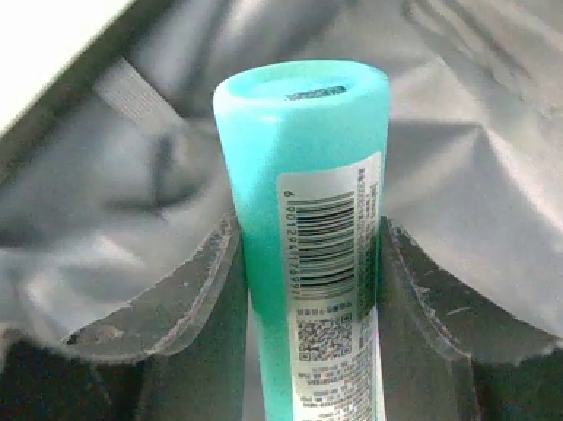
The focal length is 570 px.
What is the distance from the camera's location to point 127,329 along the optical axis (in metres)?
0.08

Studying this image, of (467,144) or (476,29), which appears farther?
(467,144)

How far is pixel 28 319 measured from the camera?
338mm

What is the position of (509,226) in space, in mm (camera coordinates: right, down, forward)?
(150, 11, 367)

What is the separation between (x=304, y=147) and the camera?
0.12 m

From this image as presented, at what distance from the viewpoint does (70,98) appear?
280 millimetres

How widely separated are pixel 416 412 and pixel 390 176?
11.52 inches

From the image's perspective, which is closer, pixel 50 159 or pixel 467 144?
pixel 50 159

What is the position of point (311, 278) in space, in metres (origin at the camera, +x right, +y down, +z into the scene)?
(0.007, 0.016, 0.135)

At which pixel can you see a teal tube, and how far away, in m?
(305, 248), 0.131 m

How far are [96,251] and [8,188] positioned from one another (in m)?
0.08

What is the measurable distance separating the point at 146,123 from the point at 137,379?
0.898 ft

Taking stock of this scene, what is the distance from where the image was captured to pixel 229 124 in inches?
4.86

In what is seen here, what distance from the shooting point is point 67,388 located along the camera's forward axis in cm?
4.8

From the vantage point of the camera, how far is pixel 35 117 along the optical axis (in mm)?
273

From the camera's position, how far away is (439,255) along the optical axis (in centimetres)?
36.3

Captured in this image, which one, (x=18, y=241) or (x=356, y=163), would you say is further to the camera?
(x=18, y=241)

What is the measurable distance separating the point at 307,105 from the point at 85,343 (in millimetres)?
62
